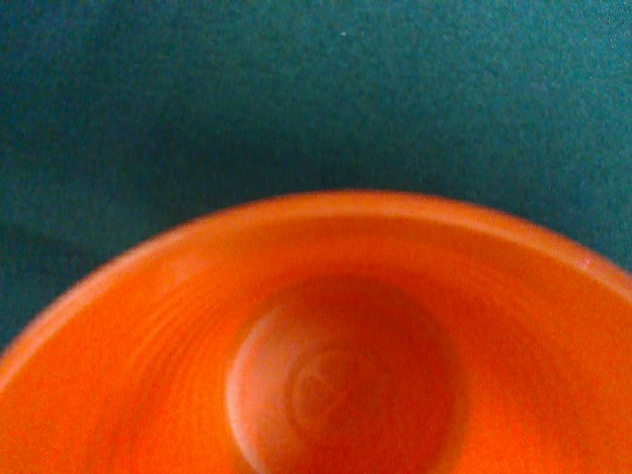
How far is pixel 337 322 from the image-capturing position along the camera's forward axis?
0.437ft

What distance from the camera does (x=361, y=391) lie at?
134 millimetres

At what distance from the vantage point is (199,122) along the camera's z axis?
0.443ft

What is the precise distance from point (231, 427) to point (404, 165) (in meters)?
0.069

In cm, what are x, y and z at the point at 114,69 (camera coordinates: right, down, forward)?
(-4.5, -3.7, 13.5)

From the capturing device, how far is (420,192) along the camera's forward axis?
134 mm

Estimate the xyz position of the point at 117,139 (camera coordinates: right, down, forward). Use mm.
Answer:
(-44, -22, 136)

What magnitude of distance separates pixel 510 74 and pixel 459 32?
0.015 metres

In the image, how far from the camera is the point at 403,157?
134 mm

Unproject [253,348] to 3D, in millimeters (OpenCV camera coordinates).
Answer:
(-13, 24, 131)

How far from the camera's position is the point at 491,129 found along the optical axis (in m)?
0.133

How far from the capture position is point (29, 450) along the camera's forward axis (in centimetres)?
5.9

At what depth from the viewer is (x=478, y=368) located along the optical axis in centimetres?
11.7

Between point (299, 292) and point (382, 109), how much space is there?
45mm

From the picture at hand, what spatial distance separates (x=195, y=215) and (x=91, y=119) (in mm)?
32

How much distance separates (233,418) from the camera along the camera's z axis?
0.130 meters

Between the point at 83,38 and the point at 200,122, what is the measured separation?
32 millimetres

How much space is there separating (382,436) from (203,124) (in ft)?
0.264
